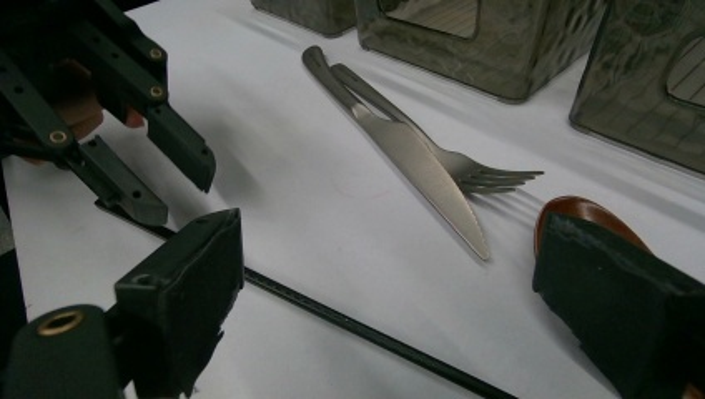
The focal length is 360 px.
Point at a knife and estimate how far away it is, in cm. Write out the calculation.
Location: (393, 135)
Opposite edges: (391, 159), (417, 135)
Apparent size = √((417 − 391)² + (159 − 135)²) = 35 px
Real size ≈ 2.0 cm
Depth = focal length × real size ÷ apparent size = 360 × 2.0 ÷ 35 = 20.6 cm
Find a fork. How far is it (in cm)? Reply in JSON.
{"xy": [478, 178], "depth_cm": 17.7}
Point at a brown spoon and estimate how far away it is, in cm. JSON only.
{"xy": [576, 206], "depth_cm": 13.2}
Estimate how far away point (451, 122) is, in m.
0.216
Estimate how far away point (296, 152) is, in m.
0.220
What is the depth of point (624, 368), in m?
0.065
